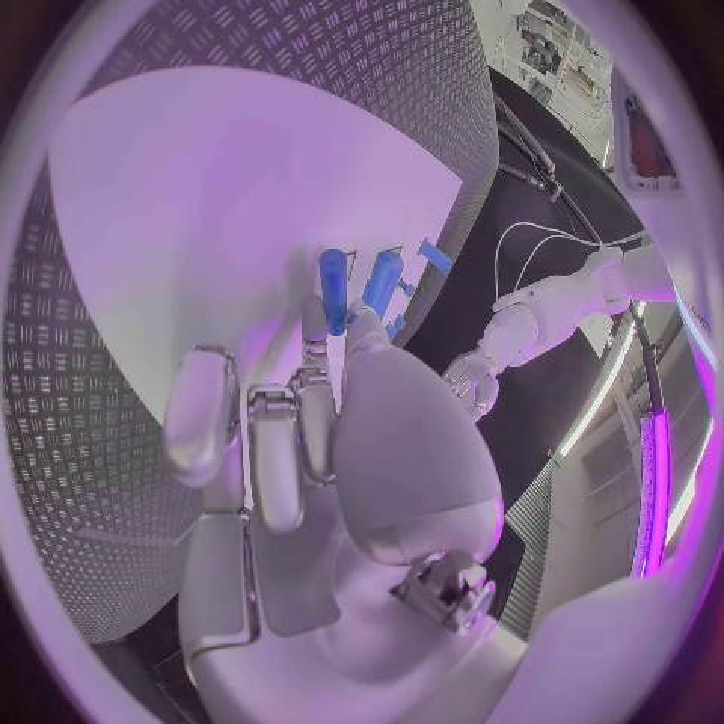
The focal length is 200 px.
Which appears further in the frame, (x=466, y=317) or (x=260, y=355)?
(x=466, y=317)

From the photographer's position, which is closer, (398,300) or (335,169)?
(335,169)

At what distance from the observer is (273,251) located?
0.087m

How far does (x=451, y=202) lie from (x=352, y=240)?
232mm

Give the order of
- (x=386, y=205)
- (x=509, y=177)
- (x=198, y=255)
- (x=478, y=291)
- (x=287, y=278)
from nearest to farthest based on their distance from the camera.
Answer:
1. (x=198, y=255)
2. (x=287, y=278)
3. (x=386, y=205)
4. (x=509, y=177)
5. (x=478, y=291)

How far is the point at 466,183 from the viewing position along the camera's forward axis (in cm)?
26.3

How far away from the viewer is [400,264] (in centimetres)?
14.5

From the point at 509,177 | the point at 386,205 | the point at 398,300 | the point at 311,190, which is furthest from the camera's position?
the point at 509,177

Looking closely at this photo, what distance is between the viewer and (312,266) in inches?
4.54

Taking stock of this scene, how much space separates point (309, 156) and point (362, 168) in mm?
40

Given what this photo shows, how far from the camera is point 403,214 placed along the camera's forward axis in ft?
0.538

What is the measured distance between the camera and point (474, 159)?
0.227 meters

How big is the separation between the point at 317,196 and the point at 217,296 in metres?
0.061

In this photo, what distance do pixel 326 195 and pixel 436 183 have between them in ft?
0.529

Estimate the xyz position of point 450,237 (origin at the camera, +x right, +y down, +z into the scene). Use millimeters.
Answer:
(202, -211, 375)

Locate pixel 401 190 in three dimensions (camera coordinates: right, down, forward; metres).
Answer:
(0.038, -0.111, 0.141)

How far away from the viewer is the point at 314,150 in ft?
0.230

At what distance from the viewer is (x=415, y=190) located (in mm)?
155

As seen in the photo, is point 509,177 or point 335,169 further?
point 509,177

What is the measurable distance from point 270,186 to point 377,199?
84 mm

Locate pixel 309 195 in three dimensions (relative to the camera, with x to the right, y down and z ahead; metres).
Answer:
(-0.022, -0.064, 0.084)

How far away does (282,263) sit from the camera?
0.096m
